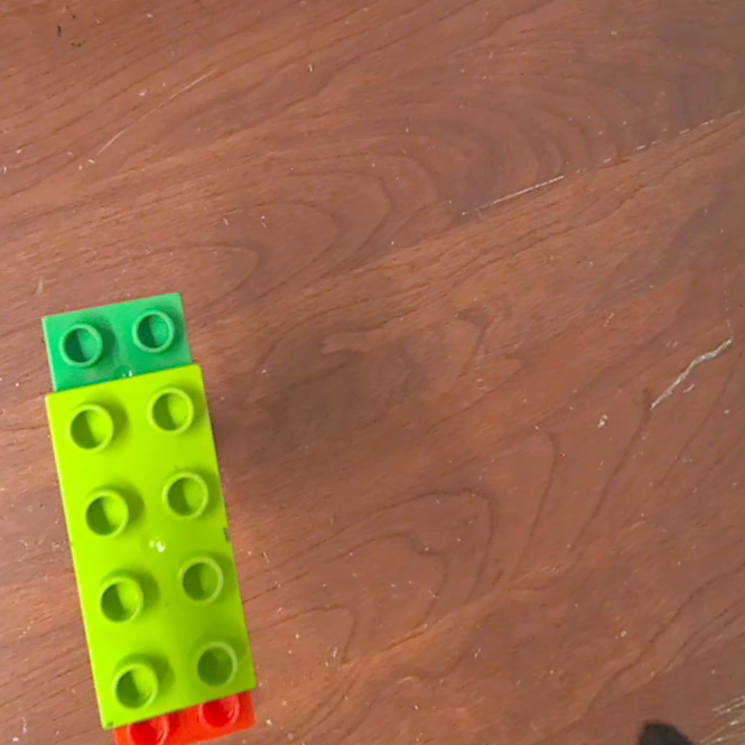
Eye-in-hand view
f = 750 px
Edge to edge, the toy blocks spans 0.031 meters.
